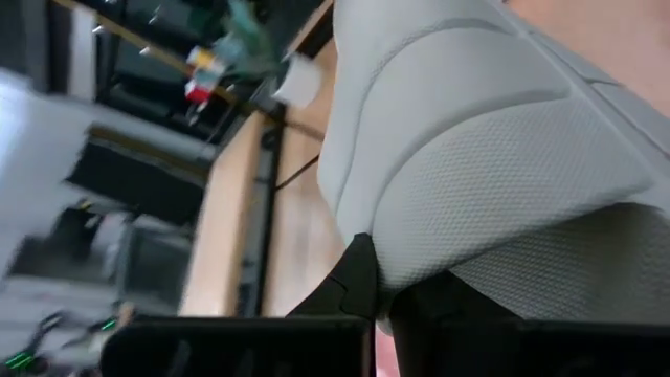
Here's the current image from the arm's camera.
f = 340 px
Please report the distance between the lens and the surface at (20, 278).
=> Around 3.08 m
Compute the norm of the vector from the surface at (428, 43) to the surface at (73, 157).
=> Around 4.14 m
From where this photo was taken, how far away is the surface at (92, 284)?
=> Around 3.28 m
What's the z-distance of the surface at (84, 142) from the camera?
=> Around 3.30 m
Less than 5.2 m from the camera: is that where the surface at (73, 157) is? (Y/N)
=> Y
